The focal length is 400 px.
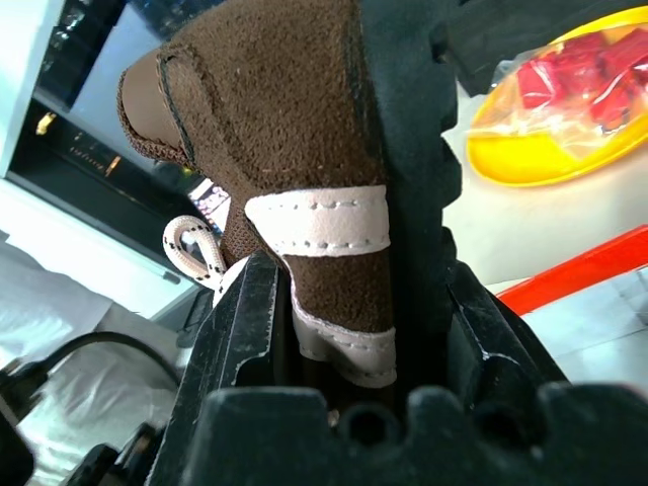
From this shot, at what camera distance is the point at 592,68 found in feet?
1.10

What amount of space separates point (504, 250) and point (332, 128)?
345 millimetres

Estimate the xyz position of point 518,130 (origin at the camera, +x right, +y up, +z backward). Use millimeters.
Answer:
(201, 112, -398)

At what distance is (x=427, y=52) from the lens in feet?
0.20

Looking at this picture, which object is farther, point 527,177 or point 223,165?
point 527,177

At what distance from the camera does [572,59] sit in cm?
35.2

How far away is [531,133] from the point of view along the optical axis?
15.26 inches

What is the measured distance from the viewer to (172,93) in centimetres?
6.6

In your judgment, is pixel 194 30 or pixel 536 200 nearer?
pixel 194 30

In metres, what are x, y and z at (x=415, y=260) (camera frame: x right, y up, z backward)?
(0.015, -0.003, -0.064)

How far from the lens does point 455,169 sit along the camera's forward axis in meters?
0.07

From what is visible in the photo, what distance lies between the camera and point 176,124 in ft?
0.22

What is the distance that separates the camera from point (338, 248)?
0.193 feet

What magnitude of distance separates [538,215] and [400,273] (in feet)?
1.10

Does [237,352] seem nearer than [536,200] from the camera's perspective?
Yes

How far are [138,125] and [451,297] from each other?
6.8 cm

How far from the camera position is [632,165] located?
1.006 ft

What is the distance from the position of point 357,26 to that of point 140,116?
0.04 m

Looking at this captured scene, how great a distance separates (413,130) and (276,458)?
49mm

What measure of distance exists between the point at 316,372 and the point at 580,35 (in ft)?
1.38

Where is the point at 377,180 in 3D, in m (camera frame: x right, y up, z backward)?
(0.009, 0.009, -0.059)
